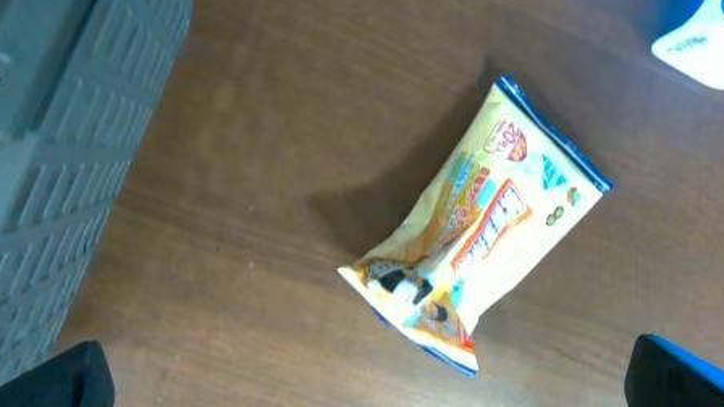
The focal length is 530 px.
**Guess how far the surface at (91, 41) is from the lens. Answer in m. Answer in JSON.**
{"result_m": 0.194}

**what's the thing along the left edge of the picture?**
a grey plastic basket or crate

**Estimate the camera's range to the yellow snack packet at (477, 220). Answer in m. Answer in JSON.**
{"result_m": 0.408}

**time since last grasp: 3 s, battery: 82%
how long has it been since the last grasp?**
3 seconds

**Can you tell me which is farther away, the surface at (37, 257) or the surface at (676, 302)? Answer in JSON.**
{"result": "surface at (676, 302)"}

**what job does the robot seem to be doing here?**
it looks like it's going to pick up a snack packet.

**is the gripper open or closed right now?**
it's open, with its fingers wide apart.

